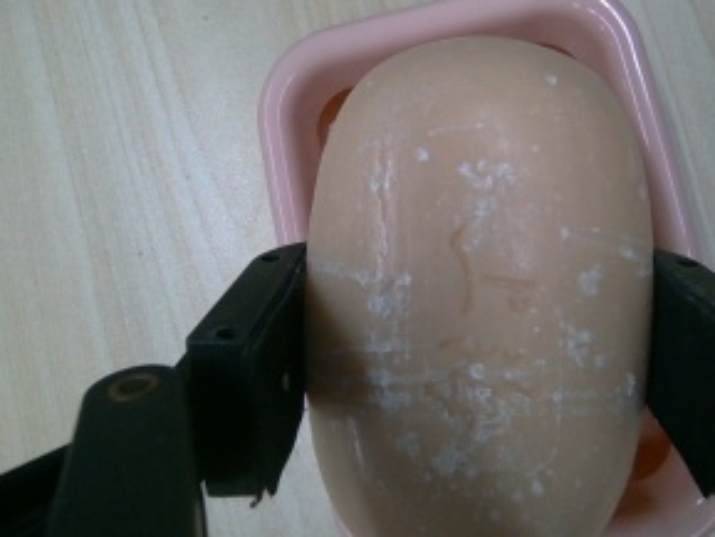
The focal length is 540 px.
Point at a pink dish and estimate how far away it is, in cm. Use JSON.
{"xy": [555, 11], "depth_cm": 11.3}
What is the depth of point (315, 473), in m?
0.144
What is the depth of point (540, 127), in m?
0.070
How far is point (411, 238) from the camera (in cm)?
7.0
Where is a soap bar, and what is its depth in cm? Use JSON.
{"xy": [478, 283], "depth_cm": 6.8}
